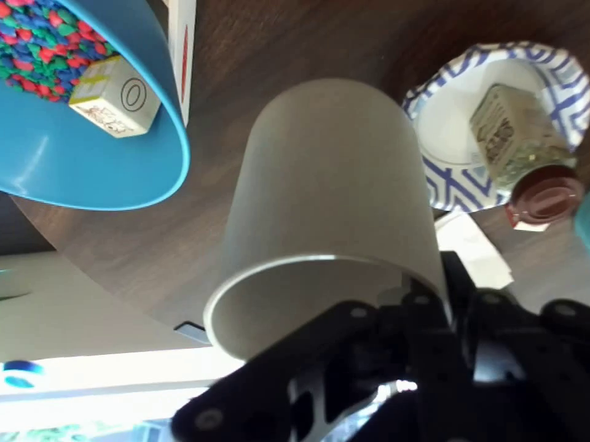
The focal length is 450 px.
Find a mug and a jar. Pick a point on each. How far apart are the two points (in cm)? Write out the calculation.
Mug: pixel (330, 178), depth ≈ 14.9 cm
Jar: pixel (518, 141), depth ≈ 30.0 cm
Gap in the image plane ≈ 12.4 cm
Depth gap = 30.0 - 14.9 = 15.1 cm
Distance = √(gap in the image plane² + depth gap²) = √(12.4² + 15.1²) = 19.5 cm
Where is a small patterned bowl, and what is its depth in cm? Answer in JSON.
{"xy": [447, 178], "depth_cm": 39.0}
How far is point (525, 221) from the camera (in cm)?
30.4
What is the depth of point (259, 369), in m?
0.097
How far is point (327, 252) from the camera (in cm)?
13.0
